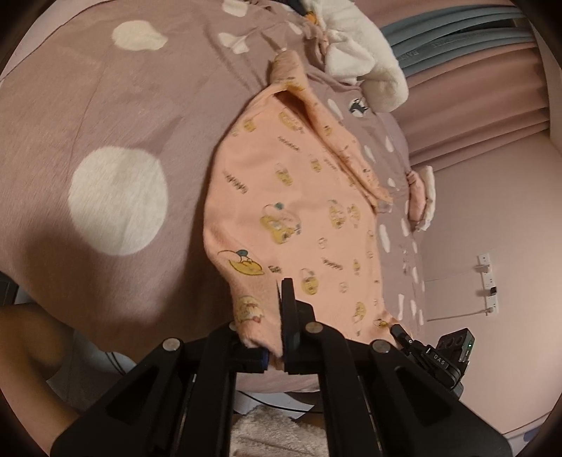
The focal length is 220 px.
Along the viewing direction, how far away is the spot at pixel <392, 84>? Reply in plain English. The camera is 48.5 cm from the spot at pixel <392, 84>.
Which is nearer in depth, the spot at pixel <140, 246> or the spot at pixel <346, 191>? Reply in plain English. Should be the spot at pixel <140, 246>.
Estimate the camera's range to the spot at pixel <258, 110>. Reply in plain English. The depth is 20.2 cm.
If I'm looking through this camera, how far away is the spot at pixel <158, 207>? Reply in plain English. About 11.0 cm from the camera.
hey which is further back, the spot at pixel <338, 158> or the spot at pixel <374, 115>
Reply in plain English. That's the spot at pixel <374, 115>.
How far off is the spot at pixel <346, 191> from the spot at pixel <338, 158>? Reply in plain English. Best guess: 5.5 cm.
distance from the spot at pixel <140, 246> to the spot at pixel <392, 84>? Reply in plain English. 73.0 cm
